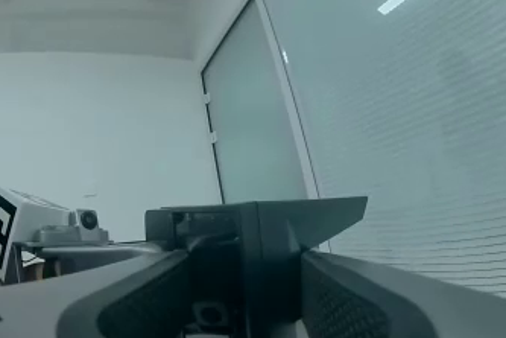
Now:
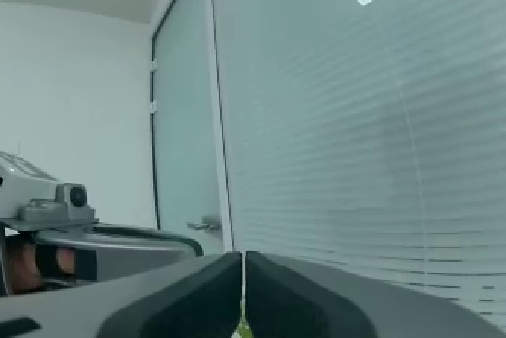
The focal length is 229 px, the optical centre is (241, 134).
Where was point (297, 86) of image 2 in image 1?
[376, 124]
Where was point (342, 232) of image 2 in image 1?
[423, 226]
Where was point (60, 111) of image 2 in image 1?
[127, 151]
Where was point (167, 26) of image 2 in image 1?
[218, 62]
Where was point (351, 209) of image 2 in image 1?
[428, 209]
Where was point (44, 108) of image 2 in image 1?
[112, 150]
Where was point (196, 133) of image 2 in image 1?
[274, 160]
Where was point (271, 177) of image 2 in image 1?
[360, 193]
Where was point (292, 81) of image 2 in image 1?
[372, 120]
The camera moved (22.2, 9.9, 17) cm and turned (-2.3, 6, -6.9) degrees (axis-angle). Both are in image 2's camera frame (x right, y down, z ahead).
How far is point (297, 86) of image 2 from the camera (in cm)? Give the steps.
Match in image 1: (376, 124)
Lens distortion: too large to triangulate
Depth ~ 52.2 cm
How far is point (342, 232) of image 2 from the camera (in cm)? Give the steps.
Match in image 1: (423, 226)
Lens distortion: too large to triangulate
Depth ~ 41.4 cm
